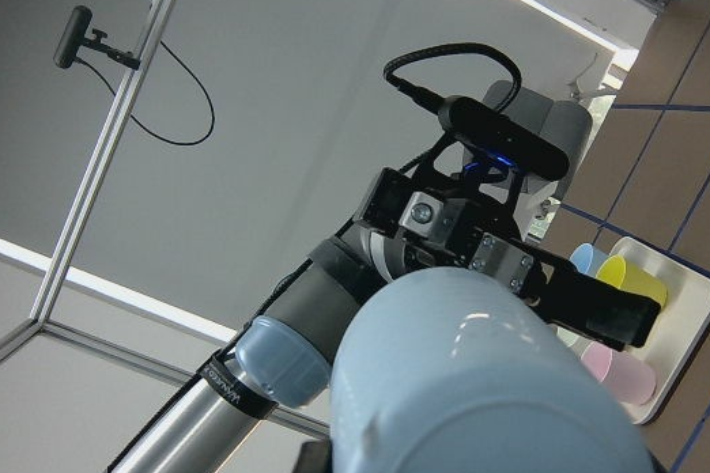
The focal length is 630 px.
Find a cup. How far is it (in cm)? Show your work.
Pixel: (629, 377)
Endpoints: (585, 350), (651, 395)
Size in pixels = √((651 − 585)² + (395 − 350)²) = 80 px
Physical size ≈ 10.3 cm
Distance = focal length × physical size / size in pixels = 630 × 10.3 / 80 = 81.1 cm
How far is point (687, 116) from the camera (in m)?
1.07
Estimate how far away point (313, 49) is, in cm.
228.5
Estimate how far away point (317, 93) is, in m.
2.31
